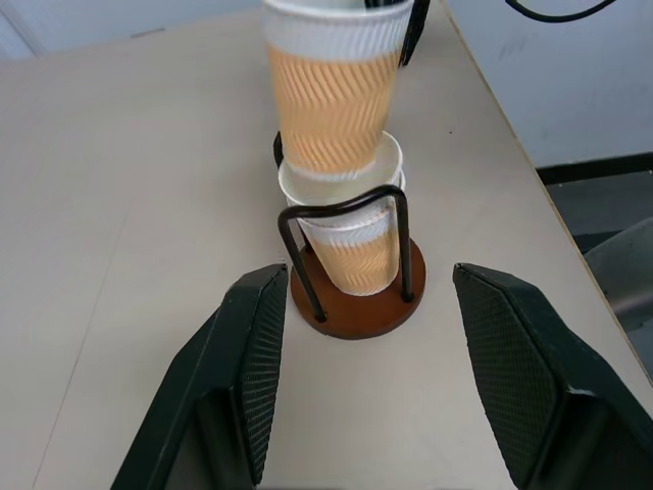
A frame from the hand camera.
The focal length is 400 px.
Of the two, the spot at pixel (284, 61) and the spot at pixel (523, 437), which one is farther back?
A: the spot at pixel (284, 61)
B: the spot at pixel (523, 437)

A: the spot at pixel (284, 61)

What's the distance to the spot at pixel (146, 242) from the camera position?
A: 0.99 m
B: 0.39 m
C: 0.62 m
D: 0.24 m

B: 0.39 m

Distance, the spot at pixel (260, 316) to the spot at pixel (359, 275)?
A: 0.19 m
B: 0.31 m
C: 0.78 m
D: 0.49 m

A: 0.19 m

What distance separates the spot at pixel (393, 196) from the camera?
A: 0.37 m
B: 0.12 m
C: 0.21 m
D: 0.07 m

C: 0.21 m

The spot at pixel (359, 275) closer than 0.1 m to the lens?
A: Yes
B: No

B: No

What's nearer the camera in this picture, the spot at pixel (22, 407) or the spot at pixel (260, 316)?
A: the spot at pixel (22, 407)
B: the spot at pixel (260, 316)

B: the spot at pixel (260, 316)

